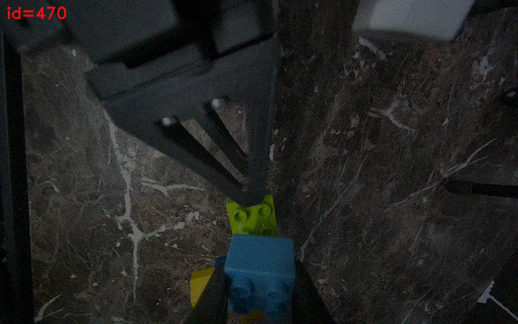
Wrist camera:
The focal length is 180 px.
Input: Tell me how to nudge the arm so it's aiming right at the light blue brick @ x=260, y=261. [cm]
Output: 0.1 right, 1.5 up
